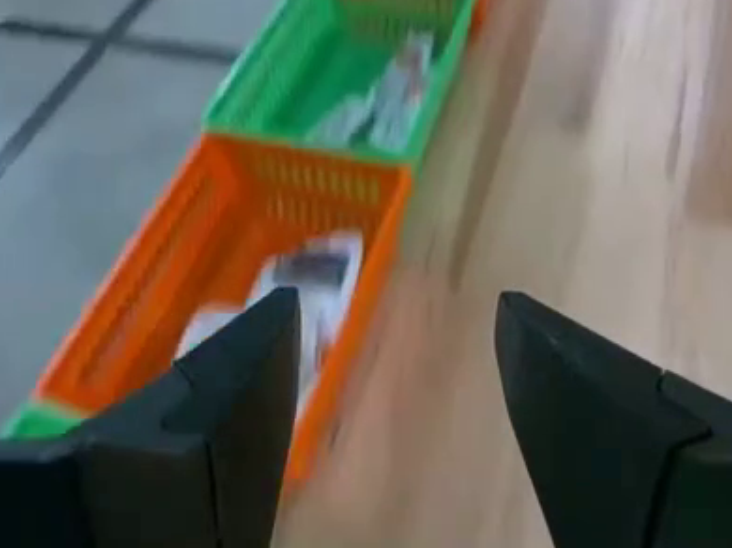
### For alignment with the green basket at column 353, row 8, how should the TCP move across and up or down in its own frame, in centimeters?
You'd move 1.2 centimeters left and 5.0 centimeters up.

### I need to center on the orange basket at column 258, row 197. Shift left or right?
The answer is left.

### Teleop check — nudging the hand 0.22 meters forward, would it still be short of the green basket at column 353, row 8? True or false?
True

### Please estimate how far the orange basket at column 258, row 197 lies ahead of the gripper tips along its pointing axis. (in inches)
8.7 inches forward.

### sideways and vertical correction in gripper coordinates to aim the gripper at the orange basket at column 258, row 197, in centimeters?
Go 6.4 centimeters left and 4.7 centimeters down.

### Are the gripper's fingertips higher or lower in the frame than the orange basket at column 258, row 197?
In the frame, the gripper's fingertips appear lower than the orange basket at column 258, row 197.

